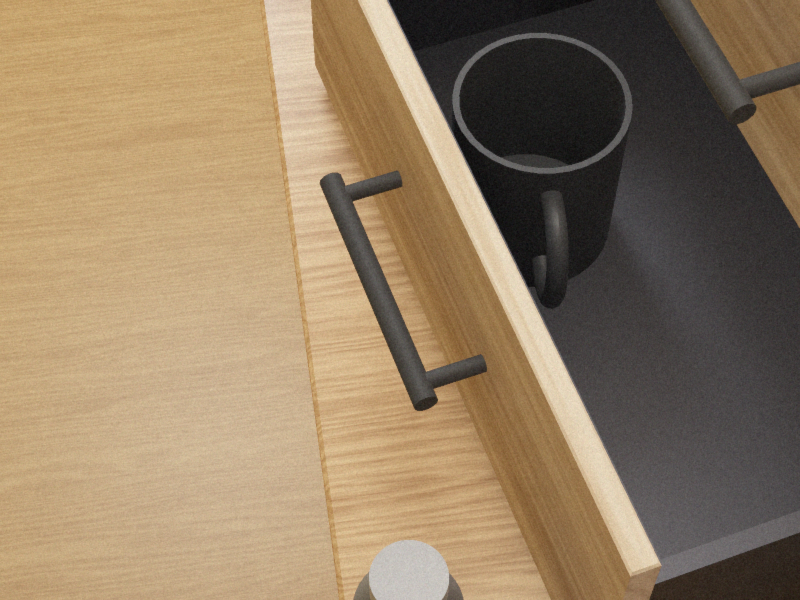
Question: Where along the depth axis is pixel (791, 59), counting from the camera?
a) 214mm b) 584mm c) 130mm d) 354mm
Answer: b

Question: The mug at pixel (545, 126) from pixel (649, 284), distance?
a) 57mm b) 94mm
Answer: b

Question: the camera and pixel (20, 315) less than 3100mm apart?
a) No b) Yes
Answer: b

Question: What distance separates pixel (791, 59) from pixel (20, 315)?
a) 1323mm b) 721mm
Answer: a

